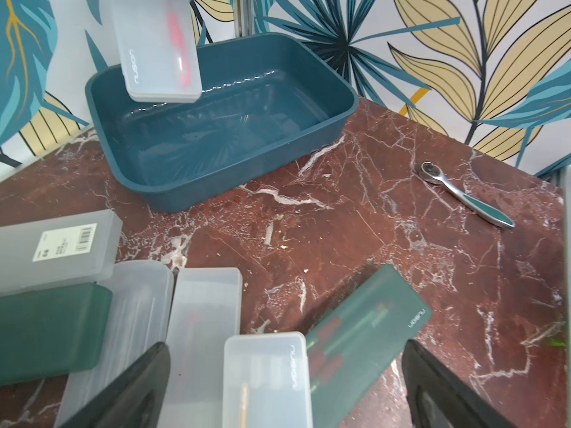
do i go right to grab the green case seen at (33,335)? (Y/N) N
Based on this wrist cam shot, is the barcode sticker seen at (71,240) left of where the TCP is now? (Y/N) Y
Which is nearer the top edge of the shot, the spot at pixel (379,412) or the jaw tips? The jaw tips are nearer the top of the shot than the spot at pixel (379,412).
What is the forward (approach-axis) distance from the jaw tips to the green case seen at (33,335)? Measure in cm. Close to 8.0 centimetres.
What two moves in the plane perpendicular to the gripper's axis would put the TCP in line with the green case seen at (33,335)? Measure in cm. In gripper coordinates, pointing the fingers straight at the green case seen at (33,335) calls for a shift of 21.9 centimetres left and 9.5 centimetres down.
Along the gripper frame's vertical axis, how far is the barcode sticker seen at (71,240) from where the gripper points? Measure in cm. The up/down move of the end effector in its own frame that lines it up with the barcode sticker seen at (71,240) is 5.1 centimetres down.
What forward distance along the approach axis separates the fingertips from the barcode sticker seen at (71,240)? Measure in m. The barcode sticker seen at (71,240) is 0.152 metres ahead.
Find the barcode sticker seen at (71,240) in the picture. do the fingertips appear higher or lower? The fingertips are lower in the picture.
